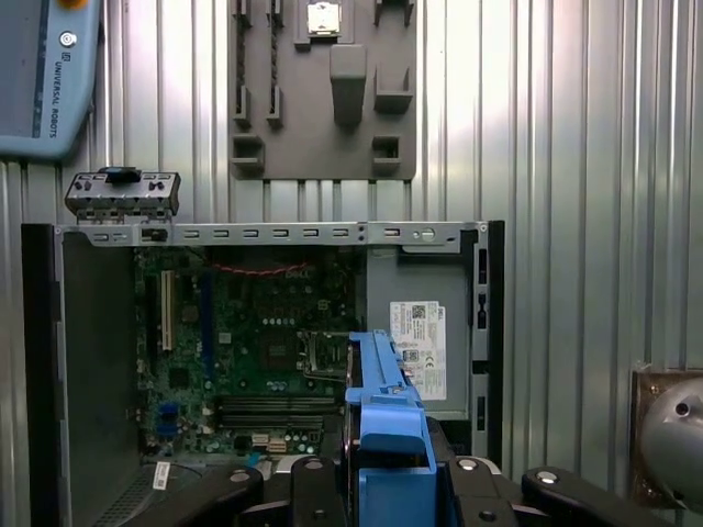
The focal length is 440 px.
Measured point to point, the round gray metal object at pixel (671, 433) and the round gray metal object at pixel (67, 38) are 76.6 centimeters apart.
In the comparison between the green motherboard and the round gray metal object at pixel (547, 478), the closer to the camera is the round gray metal object.
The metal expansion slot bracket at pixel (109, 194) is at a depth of 35.8 centimeters.
